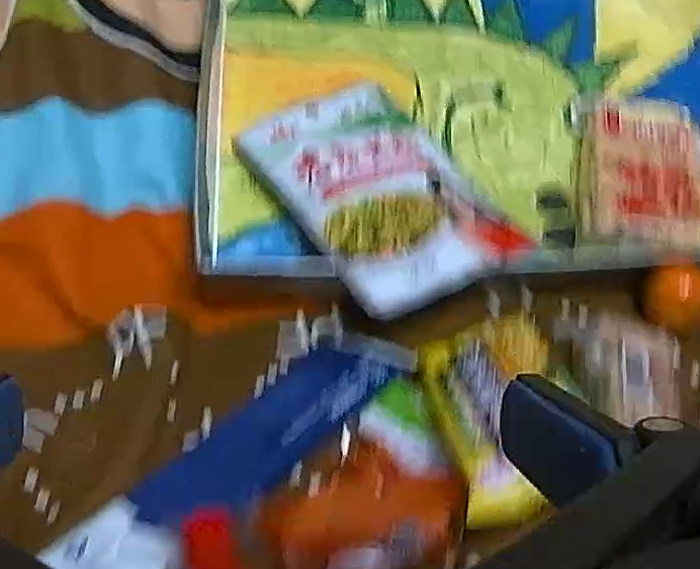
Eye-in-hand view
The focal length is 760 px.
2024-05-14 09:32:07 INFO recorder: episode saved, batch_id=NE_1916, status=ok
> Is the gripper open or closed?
It is open
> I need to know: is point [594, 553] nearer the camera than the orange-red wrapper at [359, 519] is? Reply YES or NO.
YES
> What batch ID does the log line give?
NE_1916
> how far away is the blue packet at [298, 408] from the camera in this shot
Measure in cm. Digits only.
29.8
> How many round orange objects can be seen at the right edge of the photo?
Just one
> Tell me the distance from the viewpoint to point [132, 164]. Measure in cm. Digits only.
37.9
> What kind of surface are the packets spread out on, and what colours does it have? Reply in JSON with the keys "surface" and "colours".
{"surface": "patterned cloth", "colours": ["brown", "orange", "light blue"]}
